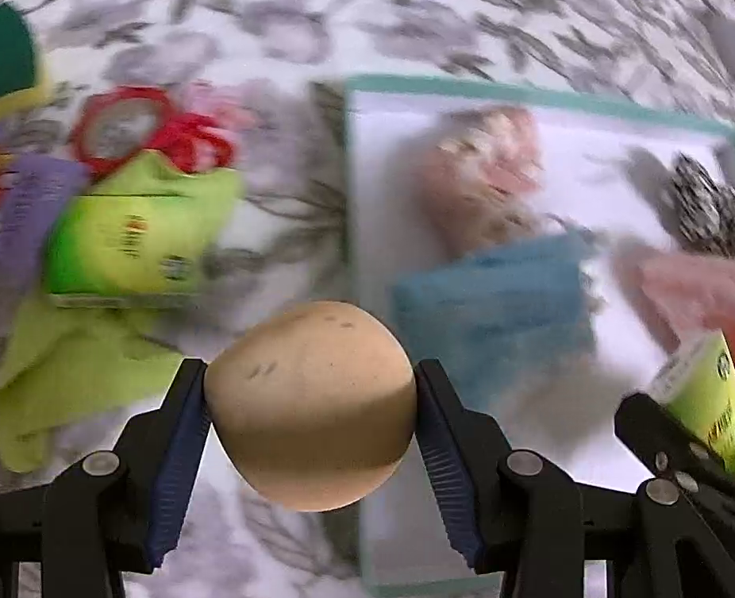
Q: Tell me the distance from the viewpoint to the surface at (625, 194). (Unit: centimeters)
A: 26.0 centimeters.
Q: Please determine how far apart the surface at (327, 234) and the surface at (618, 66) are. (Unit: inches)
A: 10.1 inches.
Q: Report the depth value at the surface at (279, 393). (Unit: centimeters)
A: 9.7 centimeters.
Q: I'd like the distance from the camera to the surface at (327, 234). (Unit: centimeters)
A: 22.9 centimeters.
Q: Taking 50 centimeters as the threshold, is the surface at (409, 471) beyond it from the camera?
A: Nope.
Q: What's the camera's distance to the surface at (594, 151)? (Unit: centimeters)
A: 26.4 centimeters.
